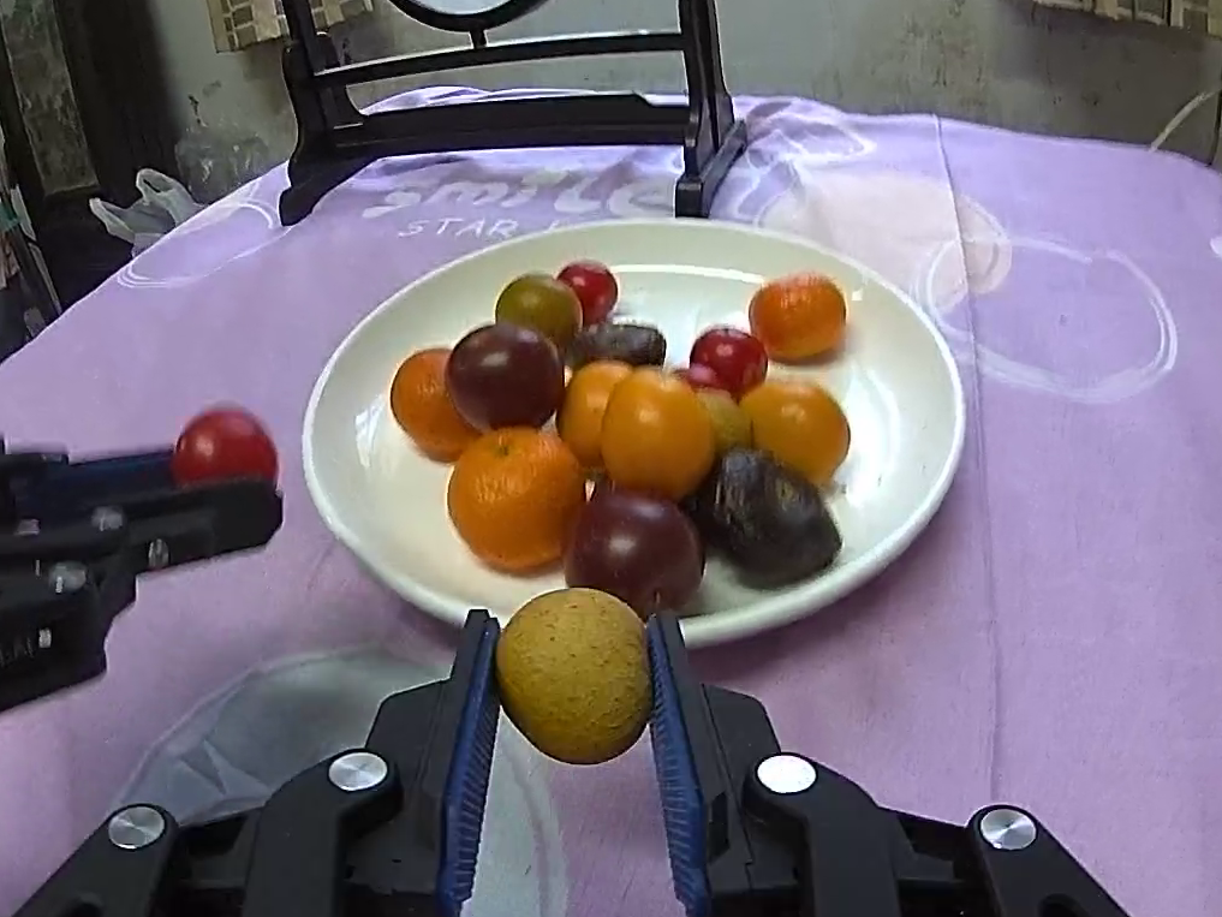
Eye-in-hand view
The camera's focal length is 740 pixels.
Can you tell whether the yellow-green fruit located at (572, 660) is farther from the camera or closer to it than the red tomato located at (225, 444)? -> closer
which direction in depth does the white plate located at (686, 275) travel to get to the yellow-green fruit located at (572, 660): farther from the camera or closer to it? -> closer
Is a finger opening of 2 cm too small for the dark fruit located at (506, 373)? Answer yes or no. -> yes
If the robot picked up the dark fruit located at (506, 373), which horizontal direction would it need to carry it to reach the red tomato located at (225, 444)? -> left
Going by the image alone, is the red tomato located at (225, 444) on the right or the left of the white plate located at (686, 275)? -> left
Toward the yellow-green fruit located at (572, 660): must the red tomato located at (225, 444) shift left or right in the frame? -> right
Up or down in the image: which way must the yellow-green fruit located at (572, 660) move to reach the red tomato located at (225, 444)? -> up
